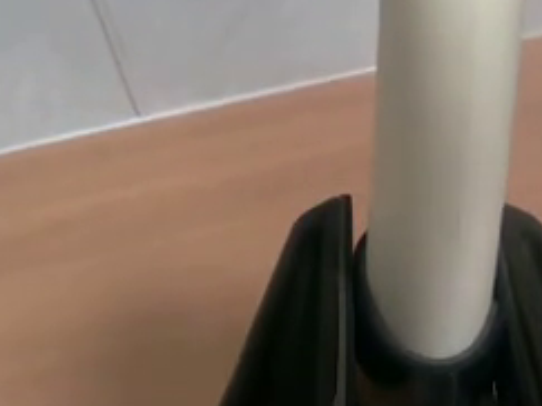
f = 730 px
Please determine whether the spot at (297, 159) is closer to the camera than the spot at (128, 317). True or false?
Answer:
false
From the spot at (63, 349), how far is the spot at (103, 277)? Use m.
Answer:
Just about 0.06m.
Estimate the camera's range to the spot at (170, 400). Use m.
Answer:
The spot at (170, 400) sits about 0.43m away.
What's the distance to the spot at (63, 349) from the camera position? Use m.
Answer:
It's roughly 0.47m from the lens.
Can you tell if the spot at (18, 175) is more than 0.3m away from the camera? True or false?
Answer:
true
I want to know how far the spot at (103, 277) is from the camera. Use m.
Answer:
Approximately 0.51m.
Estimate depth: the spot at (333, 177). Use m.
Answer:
Roughly 0.55m from the viewpoint.
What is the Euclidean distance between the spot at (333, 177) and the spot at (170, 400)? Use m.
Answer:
Best guess: 0.21m.
